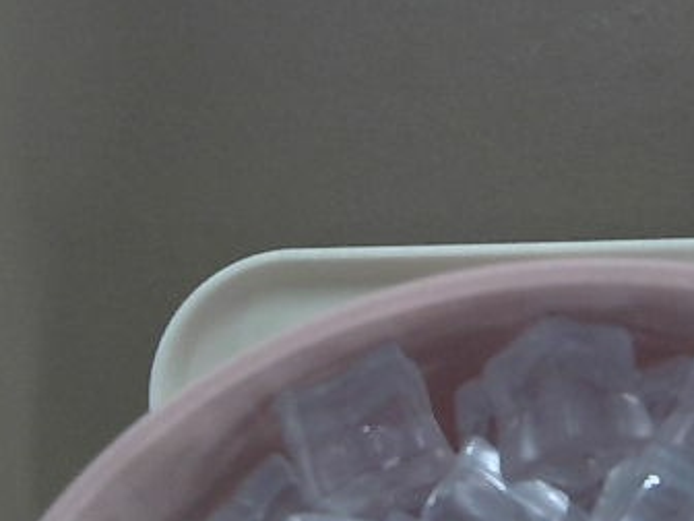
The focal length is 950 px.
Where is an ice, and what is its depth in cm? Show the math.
Position in the image: (364, 439)
Endpoints: (297, 467), (432, 414)
Size in pixels = √((432 - 297)² + (467 - 414)²) = 145 px
Actual size ≈ 2.6 cm
Depth = focal length · actual size / size in pixels = 950 · 2.6 / 145 = 17.0 cm
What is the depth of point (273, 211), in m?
0.237
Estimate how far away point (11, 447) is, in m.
0.242
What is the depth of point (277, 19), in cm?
23.6
